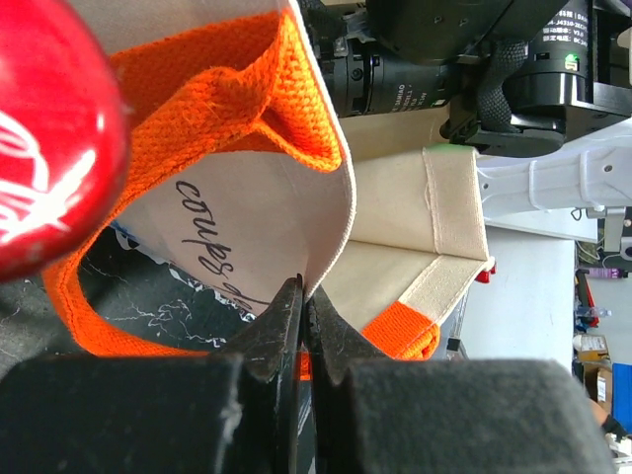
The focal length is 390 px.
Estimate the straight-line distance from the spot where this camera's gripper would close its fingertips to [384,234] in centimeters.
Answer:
13.0

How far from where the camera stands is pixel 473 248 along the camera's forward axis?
227mm

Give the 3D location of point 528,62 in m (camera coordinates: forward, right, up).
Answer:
(0.185, 0.107, 0.086)

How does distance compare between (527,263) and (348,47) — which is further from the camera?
(527,263)

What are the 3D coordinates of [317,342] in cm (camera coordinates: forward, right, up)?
(8.9, 0.2, -2.3)

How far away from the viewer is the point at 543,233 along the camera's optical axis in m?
2.565

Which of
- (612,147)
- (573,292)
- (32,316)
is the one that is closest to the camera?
(32,316)

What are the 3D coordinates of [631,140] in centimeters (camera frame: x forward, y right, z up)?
(34.9, 29.4, 9.0)

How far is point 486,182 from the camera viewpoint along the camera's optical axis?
1.557ft

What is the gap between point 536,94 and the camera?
0.185 meters

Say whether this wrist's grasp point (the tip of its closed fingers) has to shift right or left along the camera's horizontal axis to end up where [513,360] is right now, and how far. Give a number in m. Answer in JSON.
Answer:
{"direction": "right", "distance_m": 0.020}

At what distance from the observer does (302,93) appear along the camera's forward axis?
8.3 cm

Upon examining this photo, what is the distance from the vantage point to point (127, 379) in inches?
1.27

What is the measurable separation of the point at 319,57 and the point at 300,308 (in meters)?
0.125

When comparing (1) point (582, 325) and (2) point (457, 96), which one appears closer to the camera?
(2) point (457, 96)

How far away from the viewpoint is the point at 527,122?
19.4cm

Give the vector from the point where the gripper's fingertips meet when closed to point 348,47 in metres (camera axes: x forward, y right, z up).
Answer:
(0.033, 0.020, 0.109)

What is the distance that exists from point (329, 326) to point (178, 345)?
25.9 centimetres

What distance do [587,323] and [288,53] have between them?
2959 mm

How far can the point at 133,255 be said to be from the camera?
0.289 metres

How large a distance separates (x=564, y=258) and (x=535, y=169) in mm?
2527

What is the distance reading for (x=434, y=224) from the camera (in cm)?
23.8

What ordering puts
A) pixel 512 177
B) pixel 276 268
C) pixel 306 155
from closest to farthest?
pixel 306 155
pixel 276 268
pixel 512 177

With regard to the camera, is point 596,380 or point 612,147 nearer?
point 612,147

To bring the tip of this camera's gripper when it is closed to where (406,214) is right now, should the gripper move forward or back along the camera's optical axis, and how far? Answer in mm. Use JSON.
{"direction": "forward", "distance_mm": 100}

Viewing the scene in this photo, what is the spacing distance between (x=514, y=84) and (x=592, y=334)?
2.789 m

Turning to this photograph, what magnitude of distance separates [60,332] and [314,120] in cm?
24.4
